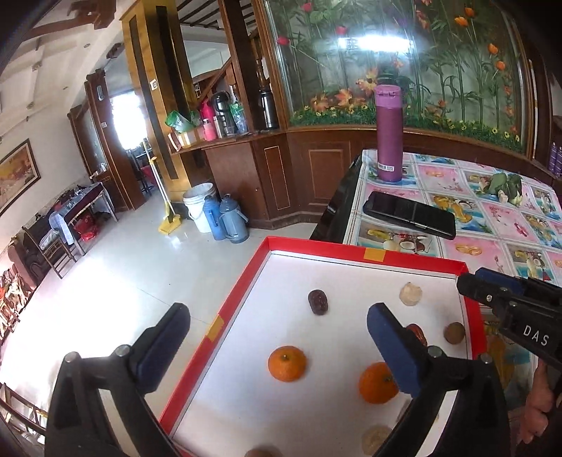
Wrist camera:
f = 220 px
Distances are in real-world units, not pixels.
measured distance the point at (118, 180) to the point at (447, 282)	3.76 metres
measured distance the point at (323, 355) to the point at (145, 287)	1.70 metres
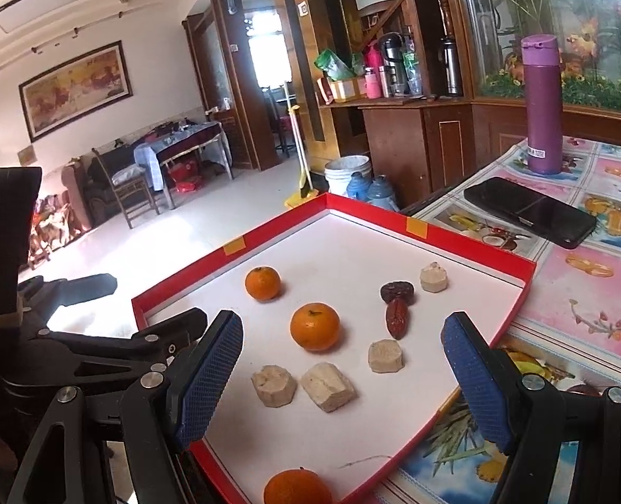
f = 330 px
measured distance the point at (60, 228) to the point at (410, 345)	4.49 metres
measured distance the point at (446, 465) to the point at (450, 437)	0.02 metres
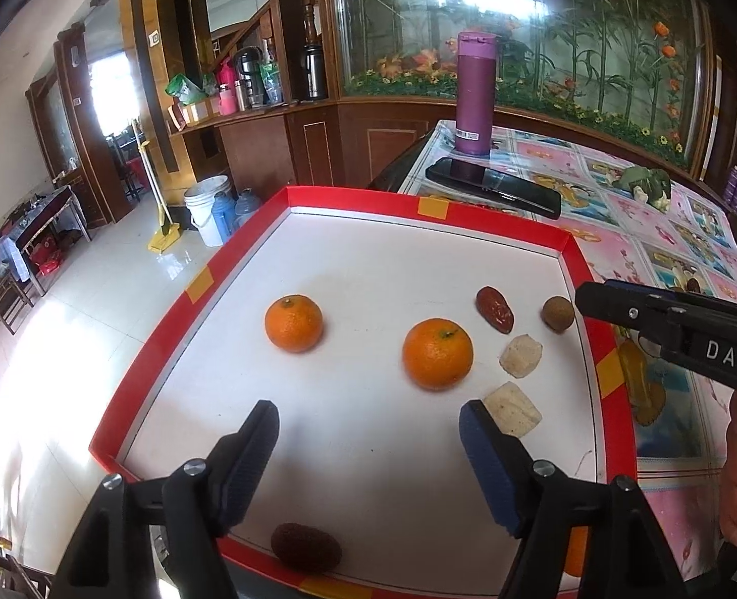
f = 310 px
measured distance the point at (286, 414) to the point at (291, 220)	0.19 metres
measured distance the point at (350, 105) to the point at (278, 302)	1.38 metres
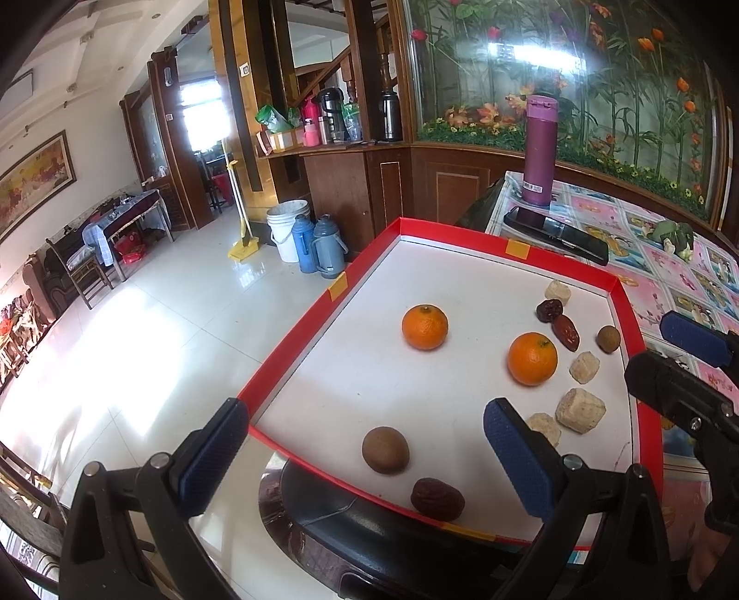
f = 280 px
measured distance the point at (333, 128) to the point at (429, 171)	0.67 metres
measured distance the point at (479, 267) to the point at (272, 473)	0.26 metres
